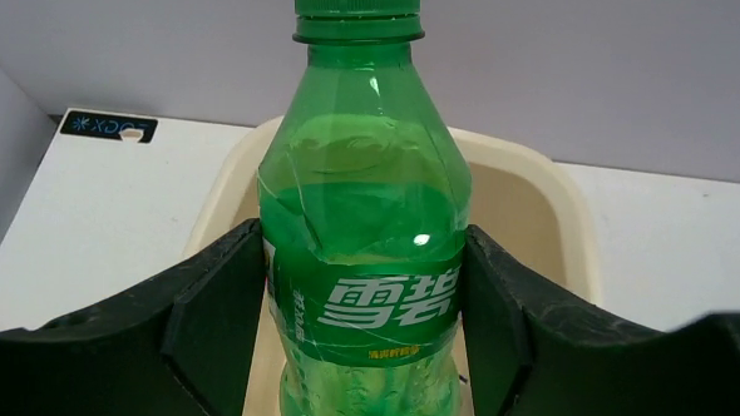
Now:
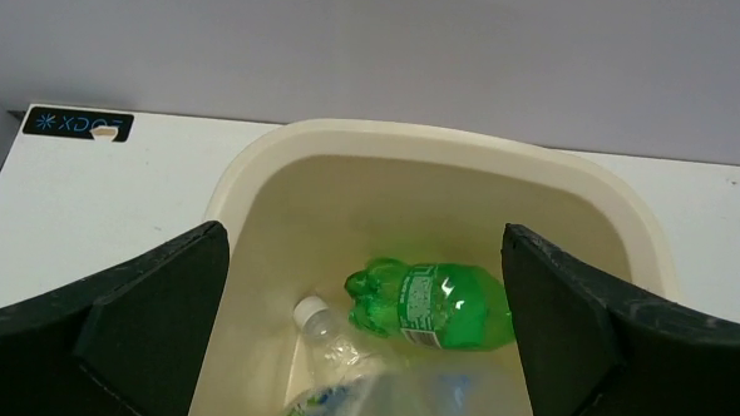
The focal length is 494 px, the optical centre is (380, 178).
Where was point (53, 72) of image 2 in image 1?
[90, 79]
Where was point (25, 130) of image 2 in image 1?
[62, 131]
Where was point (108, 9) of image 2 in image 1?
[142, 24]
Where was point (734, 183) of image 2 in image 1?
[707, 195]
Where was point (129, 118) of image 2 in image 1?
[154, 122]
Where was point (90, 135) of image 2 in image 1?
[119, 137]
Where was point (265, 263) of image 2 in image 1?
hidden
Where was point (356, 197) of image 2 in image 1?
hidden
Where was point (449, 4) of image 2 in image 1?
[437, 25]
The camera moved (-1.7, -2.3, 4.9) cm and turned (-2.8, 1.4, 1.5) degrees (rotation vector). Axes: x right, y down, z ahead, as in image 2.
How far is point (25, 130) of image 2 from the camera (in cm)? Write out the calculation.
Match in image 1: (62, 131)
Lens distortion: small
Without the rotation = (62, 131) rotated by (2.8, -1.4, -1.5) degrees = (41, 114)
Disparity in x = 41 - 25 = 16 px
Pixels from centre = 41 - 380 = -339 px
Depth = (focal length * move right - pixels from centre * move ahead) / disparity = (494 * (-1.7) - (-339) * 4.9) / 16 = (-839.8 - (-1661.1)) / 16 = 821.3 / 16 = 51.3 cm
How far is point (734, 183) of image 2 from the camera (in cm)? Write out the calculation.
Match in image 1: (707, 195)
Lens distortion: small
Without the rotation = (707, 195) rotated by (2.8, -1.4, -1.5) degrees = (690, 163)
Disparity in x = 690 - 734 = -44 px
Pixels from centre = 690 - 380 = 310 px
Depth = (focal length * move right - pixels from centre * move ahead) / disparity = (494 * (-1.7) - 310 * 4.9) / (-44) = (-839.8 - 1519) / (-44) = -2358.8 / (-44) = 53.6 cm
